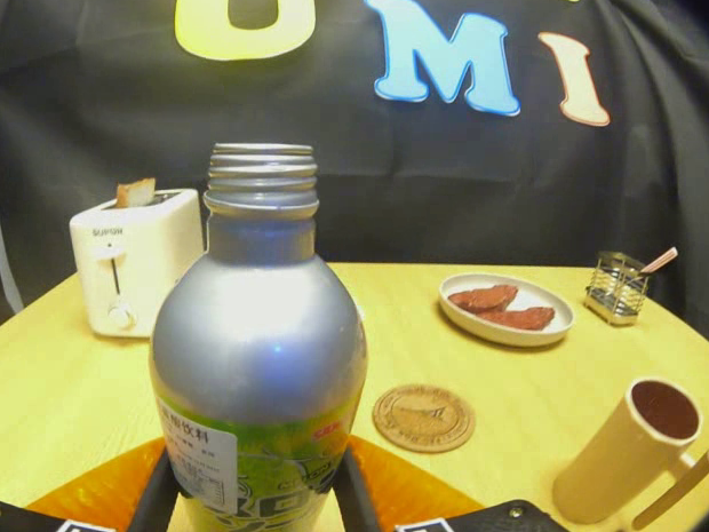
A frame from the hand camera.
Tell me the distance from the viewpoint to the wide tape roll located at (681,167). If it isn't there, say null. null
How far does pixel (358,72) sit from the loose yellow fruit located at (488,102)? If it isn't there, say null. null
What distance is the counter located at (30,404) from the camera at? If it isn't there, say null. 23.0 cm
